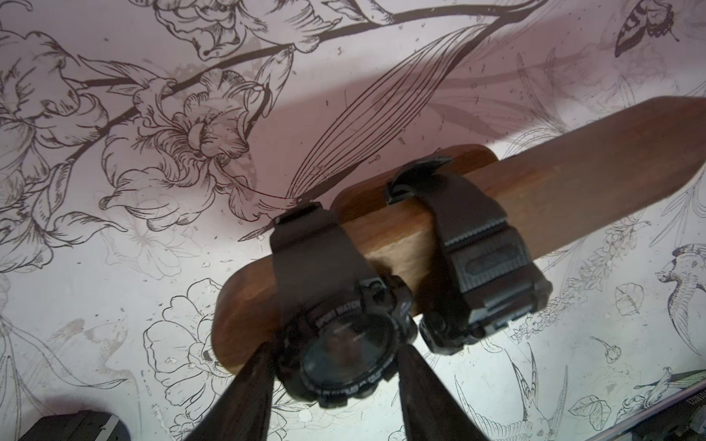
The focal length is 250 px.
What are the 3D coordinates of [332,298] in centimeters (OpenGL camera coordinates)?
(-0.7, -2.3, -7.9)

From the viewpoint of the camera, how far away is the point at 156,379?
0.566 feet

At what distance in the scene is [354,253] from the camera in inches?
3.45

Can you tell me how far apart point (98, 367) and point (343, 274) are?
200 millimetres

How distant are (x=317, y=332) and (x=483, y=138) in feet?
0.61

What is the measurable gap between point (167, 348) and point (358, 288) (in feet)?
0.56

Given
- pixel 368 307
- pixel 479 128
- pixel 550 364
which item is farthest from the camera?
pixel 550 364

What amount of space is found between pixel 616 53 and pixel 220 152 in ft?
1.02

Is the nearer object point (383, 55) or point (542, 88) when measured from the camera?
point (383, 55)

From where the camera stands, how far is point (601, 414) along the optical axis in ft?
1.00

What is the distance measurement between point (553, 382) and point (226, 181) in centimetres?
36.0

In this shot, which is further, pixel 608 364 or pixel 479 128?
pixel 608 364

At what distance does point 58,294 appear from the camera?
14.6 cm

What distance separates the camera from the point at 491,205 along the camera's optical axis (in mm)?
98

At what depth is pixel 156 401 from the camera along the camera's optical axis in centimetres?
17.6

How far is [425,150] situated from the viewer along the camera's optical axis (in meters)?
0.19

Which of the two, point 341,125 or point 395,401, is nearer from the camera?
point 341,125

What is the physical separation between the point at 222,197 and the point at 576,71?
0.28m

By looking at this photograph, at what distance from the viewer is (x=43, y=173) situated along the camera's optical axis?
13.2 centimetres

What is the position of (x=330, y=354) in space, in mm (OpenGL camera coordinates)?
(-8, -42, -85)

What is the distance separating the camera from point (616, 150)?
0.12 m

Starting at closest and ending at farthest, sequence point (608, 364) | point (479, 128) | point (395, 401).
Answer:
point (479, 128) < point (395, 401) < point (608, 364)

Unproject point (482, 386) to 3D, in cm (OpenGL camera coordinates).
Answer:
(12.4, -14.9, -25.2)
